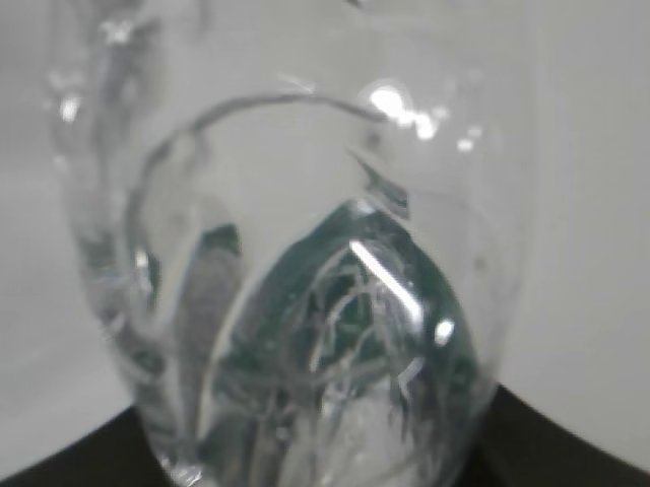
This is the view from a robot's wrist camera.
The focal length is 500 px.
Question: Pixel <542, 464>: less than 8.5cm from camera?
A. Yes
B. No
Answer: A.

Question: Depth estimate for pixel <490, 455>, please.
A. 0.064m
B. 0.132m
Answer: A.

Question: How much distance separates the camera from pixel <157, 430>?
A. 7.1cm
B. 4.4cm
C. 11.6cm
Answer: A.

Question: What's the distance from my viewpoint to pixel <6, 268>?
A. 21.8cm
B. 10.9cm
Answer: A.

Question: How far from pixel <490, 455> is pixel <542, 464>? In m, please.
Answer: 0.006m.

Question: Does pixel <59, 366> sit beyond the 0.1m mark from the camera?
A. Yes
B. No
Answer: A.

